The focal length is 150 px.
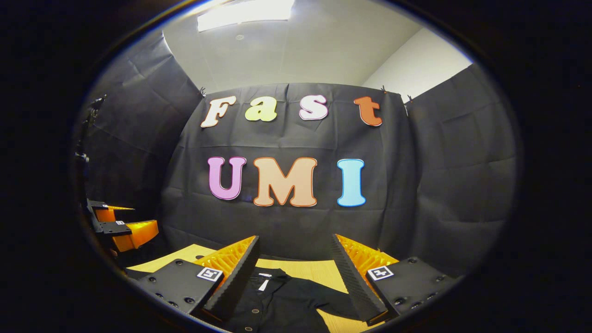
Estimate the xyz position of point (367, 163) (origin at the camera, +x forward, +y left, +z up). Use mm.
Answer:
(827, -445, 120)

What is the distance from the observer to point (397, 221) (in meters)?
0.760

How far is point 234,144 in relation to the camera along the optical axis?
0.936 meters

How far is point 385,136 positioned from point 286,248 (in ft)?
3.359

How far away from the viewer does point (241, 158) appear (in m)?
0.914

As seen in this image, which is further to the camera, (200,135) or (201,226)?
(200,135)

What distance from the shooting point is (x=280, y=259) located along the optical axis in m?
0.814

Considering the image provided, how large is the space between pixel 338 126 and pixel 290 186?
1.696ft

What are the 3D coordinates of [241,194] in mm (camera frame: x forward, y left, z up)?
(886, 309, -91)

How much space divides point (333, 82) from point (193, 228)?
291.4 centimetres

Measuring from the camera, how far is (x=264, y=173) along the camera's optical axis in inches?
34.75

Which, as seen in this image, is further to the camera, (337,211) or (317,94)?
(317,94)

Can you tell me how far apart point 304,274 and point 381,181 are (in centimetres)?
71.7

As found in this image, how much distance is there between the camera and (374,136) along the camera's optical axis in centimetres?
84.7

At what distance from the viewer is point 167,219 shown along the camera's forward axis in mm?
895

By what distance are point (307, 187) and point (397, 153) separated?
64.6 centimetres

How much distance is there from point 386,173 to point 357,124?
40.3 centimetres

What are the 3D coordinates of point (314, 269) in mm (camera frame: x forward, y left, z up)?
(637, -108, -502)

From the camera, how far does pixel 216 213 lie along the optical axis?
0.878 m

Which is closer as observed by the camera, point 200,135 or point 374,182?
point 374,182

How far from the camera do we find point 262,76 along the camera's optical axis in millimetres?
1788
